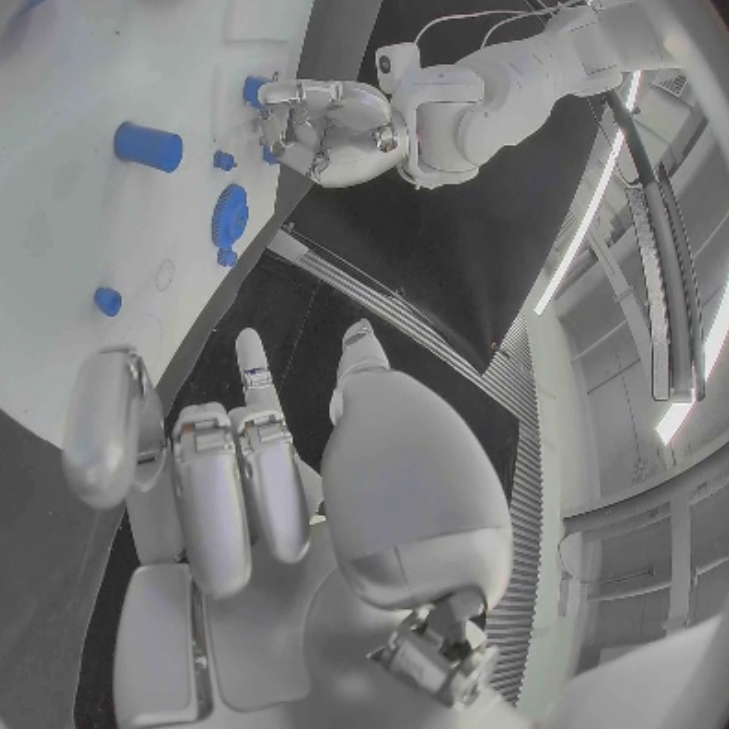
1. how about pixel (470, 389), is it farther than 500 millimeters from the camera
Yes
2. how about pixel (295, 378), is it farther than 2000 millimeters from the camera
No
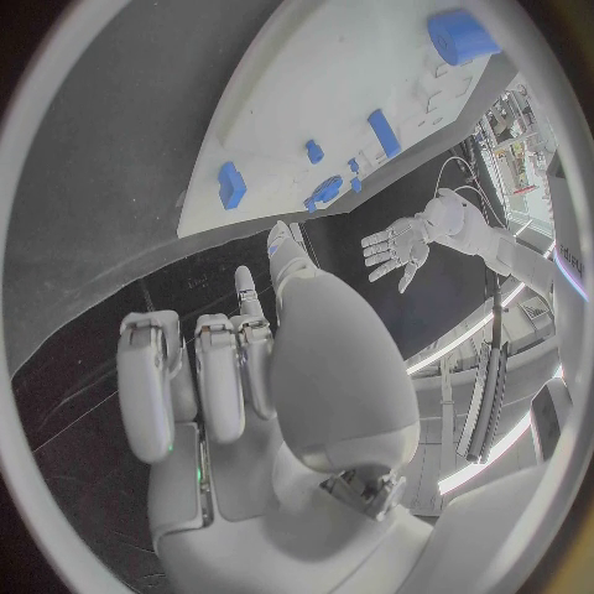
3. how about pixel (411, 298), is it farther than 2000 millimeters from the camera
No
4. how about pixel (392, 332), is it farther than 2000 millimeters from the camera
No
